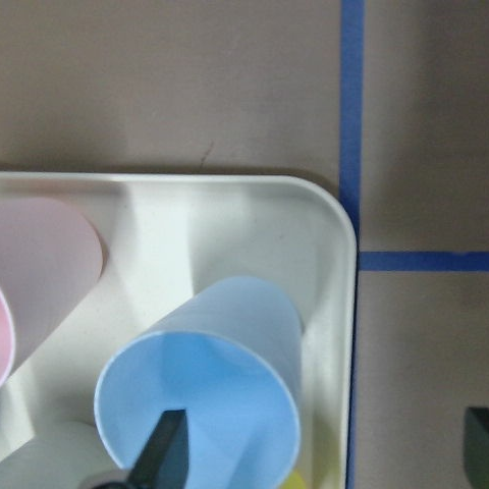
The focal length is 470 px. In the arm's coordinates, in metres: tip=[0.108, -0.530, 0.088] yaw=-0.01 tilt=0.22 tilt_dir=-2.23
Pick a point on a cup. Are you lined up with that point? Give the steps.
Cup: at (220, 359)
Going straight down, the gripper lands at: (337, 316)
Offset right in the picture ≈ -0.059 m
Offset up in the picture ≈ -0.022 m
Picture right, in the arm's axes = (cos(yaw), sin(yaw)) = (cos(-0.01), sin(-0.01)) = (1.000, -0.010)
Picture up, in the arm's axes = (-sin(yaw), cos(yaw)) = (0.010, 1.000)
Move = offset right × picture right + offset up × picture up = -0.059 × (1.000, -0.010) + (-0.022) × (0.010, 1.000) = (-0.059, -0.021) m
Goal = tip + move = (0.108, -0.530) + (-0.059, -0.021) = (0.049, -0.551) m
Length of the move = √((-0.059)² + (-0.021)²) = 0.063 m
Lined up (within 0.02 m)? 0.063 ≥ 0.02, so no
